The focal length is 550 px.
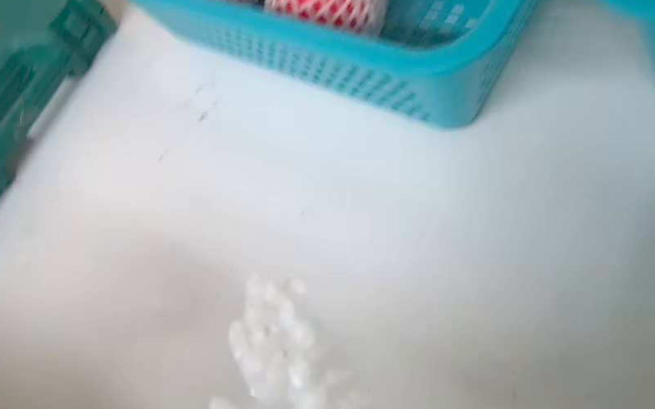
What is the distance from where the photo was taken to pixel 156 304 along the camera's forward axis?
1.136 ft

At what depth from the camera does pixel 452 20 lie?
368 mm

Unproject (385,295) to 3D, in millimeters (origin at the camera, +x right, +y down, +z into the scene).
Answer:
(30, 43, 301)

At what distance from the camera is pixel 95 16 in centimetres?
47.6

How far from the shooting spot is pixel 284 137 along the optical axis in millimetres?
372

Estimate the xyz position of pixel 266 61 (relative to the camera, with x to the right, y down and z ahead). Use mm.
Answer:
(-45, -97, 387)

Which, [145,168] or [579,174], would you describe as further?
[145,168]

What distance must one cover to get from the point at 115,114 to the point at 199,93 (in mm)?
82

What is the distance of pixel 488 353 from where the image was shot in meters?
0.27

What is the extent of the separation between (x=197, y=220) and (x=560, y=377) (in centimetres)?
22.3

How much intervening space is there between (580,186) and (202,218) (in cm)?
22.3

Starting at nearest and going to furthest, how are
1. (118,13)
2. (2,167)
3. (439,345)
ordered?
(439,345), (2,167), (118,13)

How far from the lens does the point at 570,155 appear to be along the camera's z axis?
30.1 cm

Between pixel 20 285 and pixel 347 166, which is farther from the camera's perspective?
pixel 20 285

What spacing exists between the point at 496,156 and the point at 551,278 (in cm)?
6.9

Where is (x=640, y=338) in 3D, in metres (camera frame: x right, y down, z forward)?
(0.133, 0.052, 0.256)

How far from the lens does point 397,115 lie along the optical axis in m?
0.35

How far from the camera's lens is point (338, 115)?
1.196 feet

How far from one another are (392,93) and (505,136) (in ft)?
0.22

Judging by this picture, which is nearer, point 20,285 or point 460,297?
point 460,297

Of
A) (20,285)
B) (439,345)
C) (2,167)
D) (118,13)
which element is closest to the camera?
(439,345)

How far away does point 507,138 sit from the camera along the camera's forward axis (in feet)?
1.04

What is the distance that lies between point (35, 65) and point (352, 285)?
355 mm
